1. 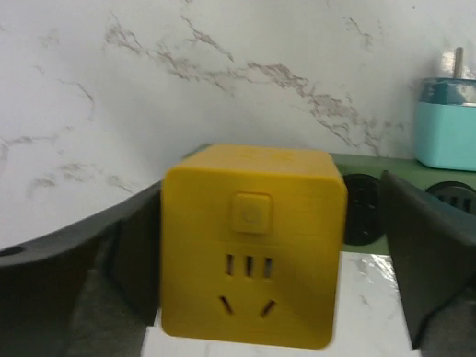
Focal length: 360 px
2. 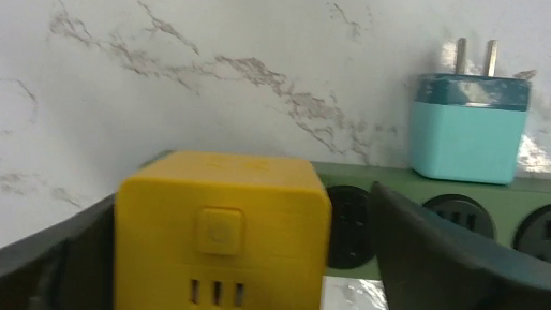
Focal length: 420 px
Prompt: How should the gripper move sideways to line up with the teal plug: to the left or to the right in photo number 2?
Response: right

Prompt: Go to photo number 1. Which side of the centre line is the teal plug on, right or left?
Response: right

